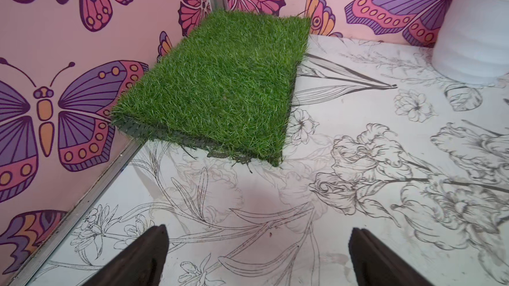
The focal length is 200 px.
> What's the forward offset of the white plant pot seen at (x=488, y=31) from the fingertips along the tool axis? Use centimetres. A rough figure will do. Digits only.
21
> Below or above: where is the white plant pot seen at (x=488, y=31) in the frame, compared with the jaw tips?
above
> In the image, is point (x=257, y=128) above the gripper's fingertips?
yes
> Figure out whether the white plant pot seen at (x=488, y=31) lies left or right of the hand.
right
